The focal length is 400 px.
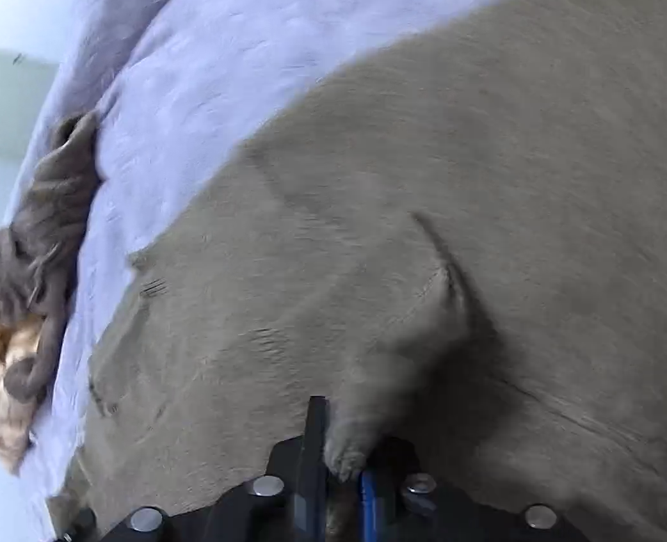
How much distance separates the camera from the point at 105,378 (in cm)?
22.4

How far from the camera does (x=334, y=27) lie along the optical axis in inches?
6.13

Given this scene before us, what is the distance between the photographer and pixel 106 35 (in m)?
0.368

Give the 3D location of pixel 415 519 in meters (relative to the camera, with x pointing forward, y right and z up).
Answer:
(0.066, 0.016, -0.049)

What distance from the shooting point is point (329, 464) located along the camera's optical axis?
84 mm

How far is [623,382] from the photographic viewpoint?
66mm

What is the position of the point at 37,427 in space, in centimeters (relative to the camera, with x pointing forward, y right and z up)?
(43.9, -45.3, -22.3)

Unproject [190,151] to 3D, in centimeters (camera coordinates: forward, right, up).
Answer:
(21.2, -8.2, 7.1)

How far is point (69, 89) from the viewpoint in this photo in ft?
1.295

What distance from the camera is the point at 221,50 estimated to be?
0.224 m

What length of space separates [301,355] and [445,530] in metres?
0.073

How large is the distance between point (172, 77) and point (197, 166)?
12.3cm

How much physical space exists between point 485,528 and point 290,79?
18.4 centimetres

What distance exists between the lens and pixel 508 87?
0.299 ft

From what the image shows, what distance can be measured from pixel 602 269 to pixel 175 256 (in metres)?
0.174

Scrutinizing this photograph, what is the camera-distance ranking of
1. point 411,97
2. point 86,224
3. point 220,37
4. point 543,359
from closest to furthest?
point 543,359 → point 411,97 → point 220,37 → point 86,224

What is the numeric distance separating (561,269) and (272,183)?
0.105 meters

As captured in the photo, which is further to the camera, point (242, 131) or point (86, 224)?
point (86, 224)

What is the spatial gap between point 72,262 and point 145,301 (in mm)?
238

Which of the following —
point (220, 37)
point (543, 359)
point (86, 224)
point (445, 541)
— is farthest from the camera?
point (86, 224)

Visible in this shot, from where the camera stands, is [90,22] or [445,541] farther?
[90,22]

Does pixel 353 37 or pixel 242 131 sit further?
pixel 242 131

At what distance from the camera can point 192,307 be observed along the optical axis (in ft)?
0.549
